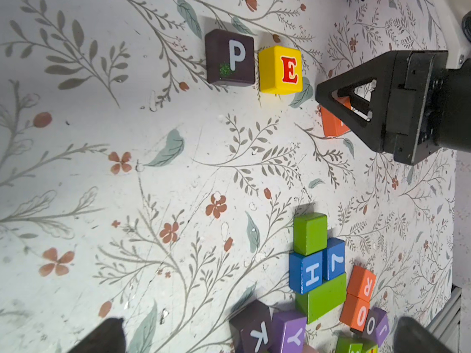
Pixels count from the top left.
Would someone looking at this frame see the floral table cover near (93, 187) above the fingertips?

Yes.

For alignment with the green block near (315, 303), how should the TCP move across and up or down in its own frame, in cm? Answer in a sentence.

Move 4.0 cm to the right and 13.1 cm down.

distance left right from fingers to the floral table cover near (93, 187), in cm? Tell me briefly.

9.6 cm to the left.

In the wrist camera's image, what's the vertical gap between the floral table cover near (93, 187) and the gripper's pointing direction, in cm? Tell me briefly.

Around 1.2 cm up, I think.

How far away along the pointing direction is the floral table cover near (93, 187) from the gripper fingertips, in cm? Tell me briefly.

The floral table cover near (93, 187): 7.0 cm.

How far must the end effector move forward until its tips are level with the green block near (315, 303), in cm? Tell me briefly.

About 11.9 cm along the axis.

